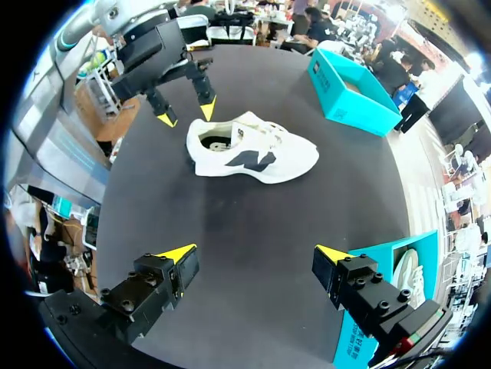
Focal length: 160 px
From the camera's view, the insole is not on which side of the shoebox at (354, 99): right or left?

Right

A sideways reach starts at the shoe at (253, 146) and ends at the shoebox. Which image direction is that, left or right?

Right

